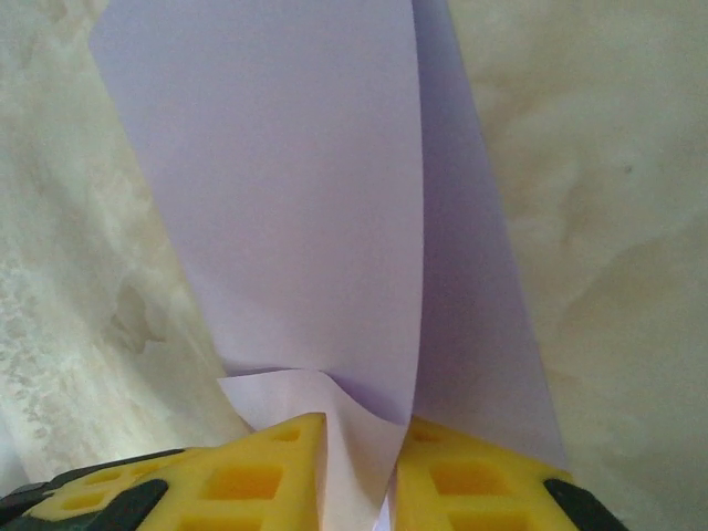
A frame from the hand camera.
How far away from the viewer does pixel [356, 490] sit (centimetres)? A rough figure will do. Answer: 12 centimetres
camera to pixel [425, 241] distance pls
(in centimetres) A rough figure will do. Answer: 8 centimetres
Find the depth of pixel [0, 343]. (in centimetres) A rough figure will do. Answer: 37 centimetres
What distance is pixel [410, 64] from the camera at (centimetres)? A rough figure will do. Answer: 7 centimetres
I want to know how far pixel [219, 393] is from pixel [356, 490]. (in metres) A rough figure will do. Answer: 0.06 metres
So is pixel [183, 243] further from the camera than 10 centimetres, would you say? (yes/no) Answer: Yes
